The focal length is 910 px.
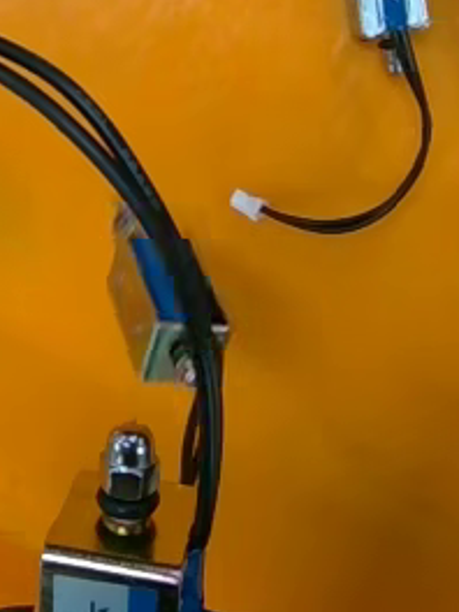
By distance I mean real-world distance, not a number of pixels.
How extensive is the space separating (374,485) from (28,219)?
0.118 meters

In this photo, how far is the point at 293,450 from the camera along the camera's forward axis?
0.256m

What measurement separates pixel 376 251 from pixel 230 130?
4.9 centimetres

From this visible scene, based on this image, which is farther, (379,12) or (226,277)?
(226,277)

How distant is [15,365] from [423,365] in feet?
0.355

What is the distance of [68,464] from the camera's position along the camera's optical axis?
0.834 feet

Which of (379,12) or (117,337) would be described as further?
(117,337)

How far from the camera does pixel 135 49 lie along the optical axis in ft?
0.728

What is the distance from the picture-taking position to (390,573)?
0.268m

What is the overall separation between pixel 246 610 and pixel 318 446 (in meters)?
0.054

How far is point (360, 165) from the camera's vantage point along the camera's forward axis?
9.21 inches

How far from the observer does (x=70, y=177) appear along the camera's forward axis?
0.230 metres

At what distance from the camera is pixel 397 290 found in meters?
0.244

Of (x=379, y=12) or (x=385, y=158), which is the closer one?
(x=379, y=12)

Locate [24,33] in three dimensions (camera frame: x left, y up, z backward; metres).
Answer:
(0.051, 0.068, -0.219)

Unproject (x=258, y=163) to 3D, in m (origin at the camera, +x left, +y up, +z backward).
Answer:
(-0.007, 0.036, -0.232)

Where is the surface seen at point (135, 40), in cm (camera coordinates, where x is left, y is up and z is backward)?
(2.3, 6.6, -22.1)

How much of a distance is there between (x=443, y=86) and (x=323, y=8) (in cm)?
3.6

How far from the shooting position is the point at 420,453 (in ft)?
0.845

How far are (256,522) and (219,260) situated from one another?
0.075 metres

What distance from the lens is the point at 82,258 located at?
0.237 metres
